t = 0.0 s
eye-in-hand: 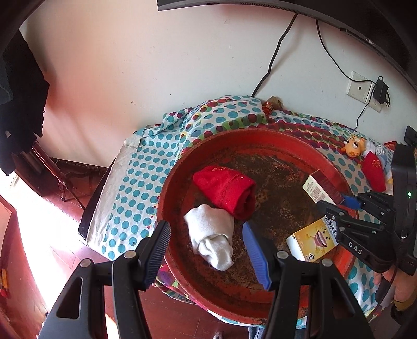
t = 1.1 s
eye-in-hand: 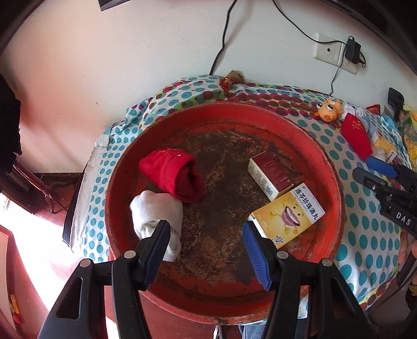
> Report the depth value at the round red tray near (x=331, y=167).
176 millimeters.
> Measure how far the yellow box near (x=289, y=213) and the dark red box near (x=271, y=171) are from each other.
58 millimeters.
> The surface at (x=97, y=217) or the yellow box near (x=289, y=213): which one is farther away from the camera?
The surface at (x=97, y=217).
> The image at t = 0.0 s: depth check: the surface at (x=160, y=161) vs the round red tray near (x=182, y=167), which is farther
The surface at (x=160, y=161).
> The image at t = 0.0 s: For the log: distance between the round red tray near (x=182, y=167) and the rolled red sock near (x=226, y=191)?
93 millimeters.
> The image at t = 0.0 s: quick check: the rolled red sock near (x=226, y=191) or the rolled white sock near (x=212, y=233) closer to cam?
The rolled white sock.
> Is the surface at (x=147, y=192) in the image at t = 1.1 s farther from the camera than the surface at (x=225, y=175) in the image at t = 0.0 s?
No.
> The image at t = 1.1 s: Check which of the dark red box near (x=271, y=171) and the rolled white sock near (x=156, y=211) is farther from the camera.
The dark red box.
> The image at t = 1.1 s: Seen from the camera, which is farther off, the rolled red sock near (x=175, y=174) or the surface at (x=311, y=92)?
The surface at (x=311, y=92).
